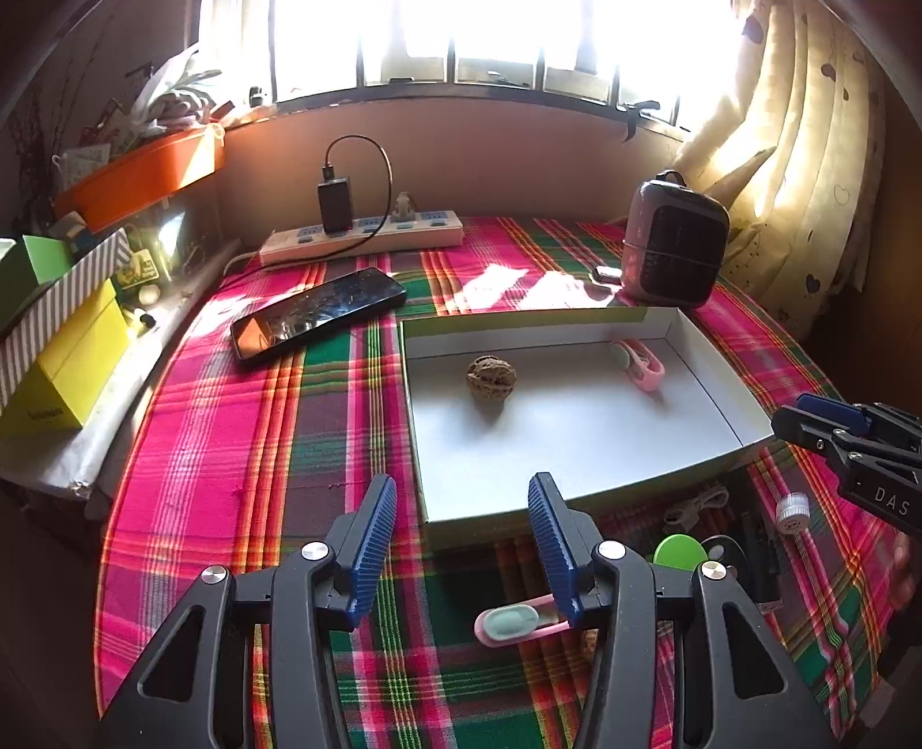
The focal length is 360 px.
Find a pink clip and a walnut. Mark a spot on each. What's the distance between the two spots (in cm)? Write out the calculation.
Pink clip: pixel (645, 370), depth ~ 23.4 cm
Walnut: pixel (491, 378), depth ~ 21.5 cm
Offset across the image ~ 11.6 cm
Depth offset = 23.4 - 21.5 = 1.9 cm
Distance = sqrt(offset across the image**2 + depth offset**2) = sqrt(11.6**2 + 1.9**2) = 11.8 cm
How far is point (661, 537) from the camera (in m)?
0.164
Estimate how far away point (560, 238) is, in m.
0.458
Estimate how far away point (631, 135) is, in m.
0.434
